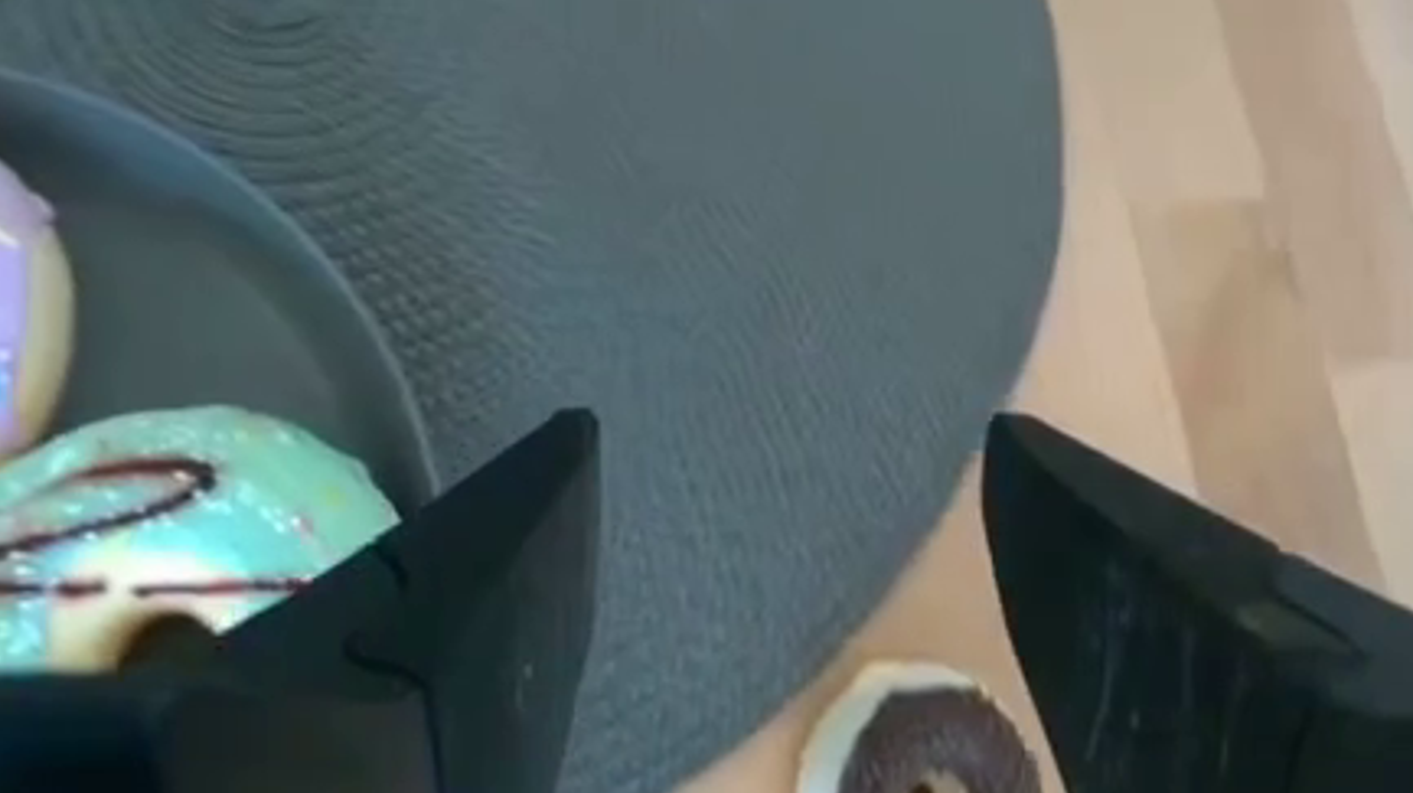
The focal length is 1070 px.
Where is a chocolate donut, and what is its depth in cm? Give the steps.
Pixel: (918, 771)
Edges: (801, 776), (1036, 776)
Size in pixels = 1036 - 801 = 235 px
True size ~ 4.4 cm
Distance = focal length * true size / size in pixels = 1070 * 4.4 / 235 = 20.0 cm
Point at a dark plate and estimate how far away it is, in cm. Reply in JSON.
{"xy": [223, 318], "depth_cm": 19.4}
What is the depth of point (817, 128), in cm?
24.8
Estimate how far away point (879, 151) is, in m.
0.251
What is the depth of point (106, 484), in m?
0.158
